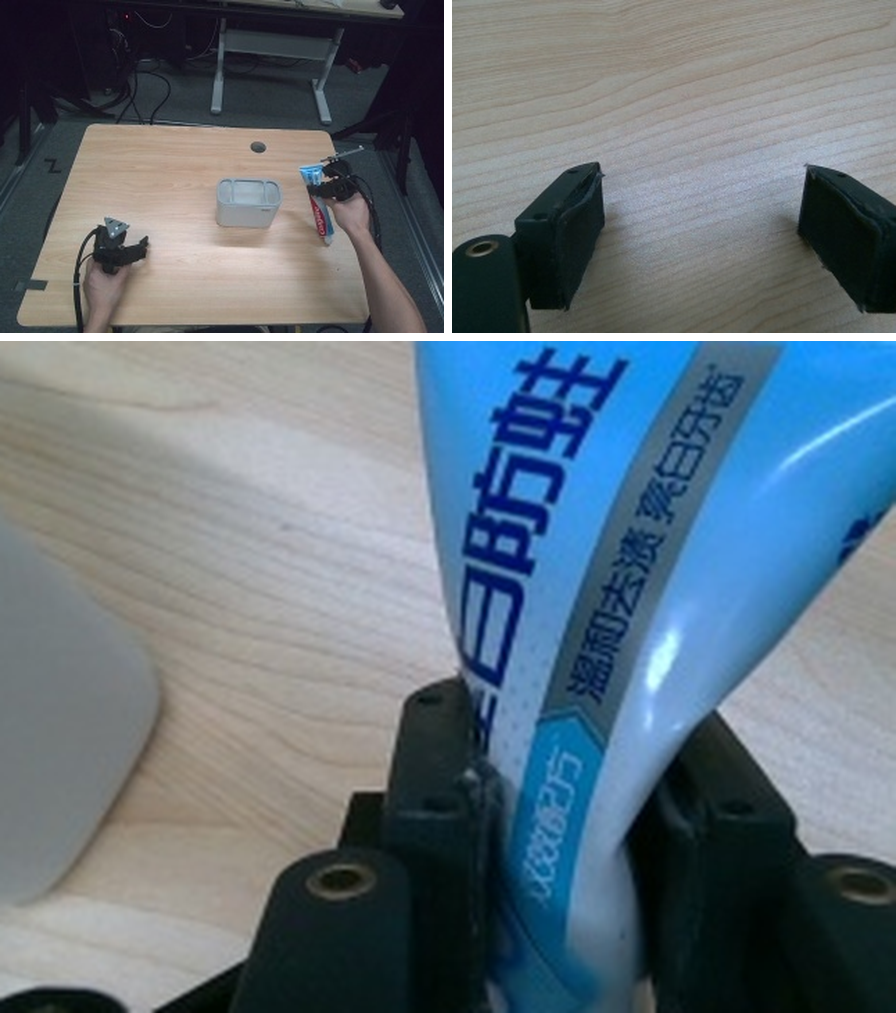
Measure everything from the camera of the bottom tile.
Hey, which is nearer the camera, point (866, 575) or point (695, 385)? point (695, 385)
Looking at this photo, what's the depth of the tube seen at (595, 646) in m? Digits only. 0.076
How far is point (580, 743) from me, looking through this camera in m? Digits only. 0.078
